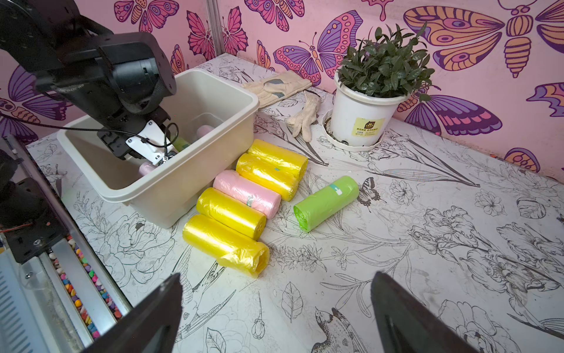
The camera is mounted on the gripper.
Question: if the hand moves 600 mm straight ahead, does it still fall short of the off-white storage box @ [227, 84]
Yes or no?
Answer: no

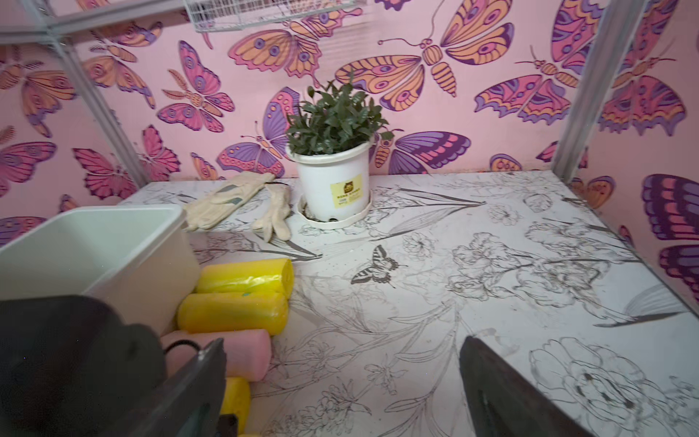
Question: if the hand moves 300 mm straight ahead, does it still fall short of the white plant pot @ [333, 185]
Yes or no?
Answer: yes

